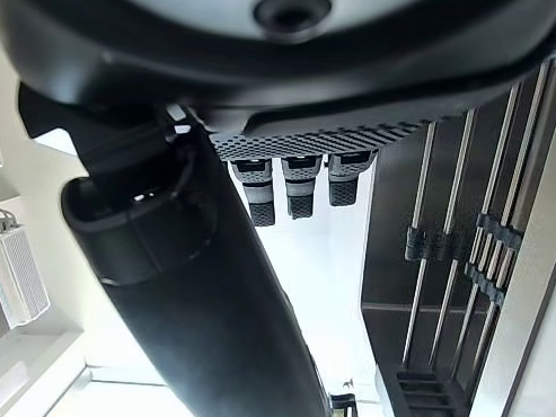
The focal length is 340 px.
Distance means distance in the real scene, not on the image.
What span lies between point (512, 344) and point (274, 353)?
0.160 metres

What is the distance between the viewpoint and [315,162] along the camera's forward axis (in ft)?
0.522

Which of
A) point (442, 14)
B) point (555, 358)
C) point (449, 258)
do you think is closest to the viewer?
point (442, 14)

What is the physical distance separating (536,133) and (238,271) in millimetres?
316

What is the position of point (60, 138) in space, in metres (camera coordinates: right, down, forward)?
(-0.037, -0.012, 0.057)

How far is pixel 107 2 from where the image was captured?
4.0 centimetres

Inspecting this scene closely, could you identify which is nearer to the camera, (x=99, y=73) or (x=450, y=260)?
(x=99, y=73)

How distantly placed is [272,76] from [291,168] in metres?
0.113

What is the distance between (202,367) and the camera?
65 millimetres

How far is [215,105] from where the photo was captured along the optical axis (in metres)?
0.053

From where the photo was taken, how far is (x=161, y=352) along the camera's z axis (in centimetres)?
6.3

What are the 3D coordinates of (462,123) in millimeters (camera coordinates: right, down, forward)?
(169, -77, 335)

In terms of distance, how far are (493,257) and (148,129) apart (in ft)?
1.161

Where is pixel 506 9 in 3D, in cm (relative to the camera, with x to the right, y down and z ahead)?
(2.8, -2.4, 4.5)

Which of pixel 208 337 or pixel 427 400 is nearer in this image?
pixel 208 337

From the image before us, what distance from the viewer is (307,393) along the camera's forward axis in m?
0.077

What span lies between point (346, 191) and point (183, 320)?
137 millimetres

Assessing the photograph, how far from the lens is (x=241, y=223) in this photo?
65 millimetres

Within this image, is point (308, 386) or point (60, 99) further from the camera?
point (308, 386)

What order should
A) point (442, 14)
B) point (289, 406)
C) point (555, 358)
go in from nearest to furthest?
point (442, 14), point (289, 406), point (555, 358)

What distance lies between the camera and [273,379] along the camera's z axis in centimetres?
7.0

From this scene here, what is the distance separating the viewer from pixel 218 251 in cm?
6.0
